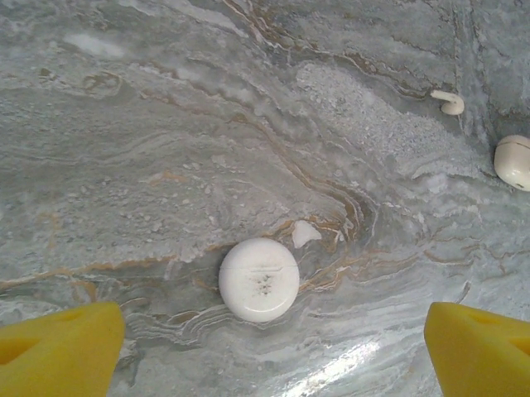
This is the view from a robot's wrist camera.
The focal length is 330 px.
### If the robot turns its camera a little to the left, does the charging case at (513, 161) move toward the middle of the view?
no

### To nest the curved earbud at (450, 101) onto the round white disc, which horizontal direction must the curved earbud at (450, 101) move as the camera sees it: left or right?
left

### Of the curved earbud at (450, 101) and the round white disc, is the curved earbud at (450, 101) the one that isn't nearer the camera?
yes

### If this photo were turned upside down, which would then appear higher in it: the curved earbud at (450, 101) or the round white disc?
the round white disc

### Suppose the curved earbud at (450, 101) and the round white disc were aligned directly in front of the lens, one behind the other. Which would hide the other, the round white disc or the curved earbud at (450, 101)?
the round white disc

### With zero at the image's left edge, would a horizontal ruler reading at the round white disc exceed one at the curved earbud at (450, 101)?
no

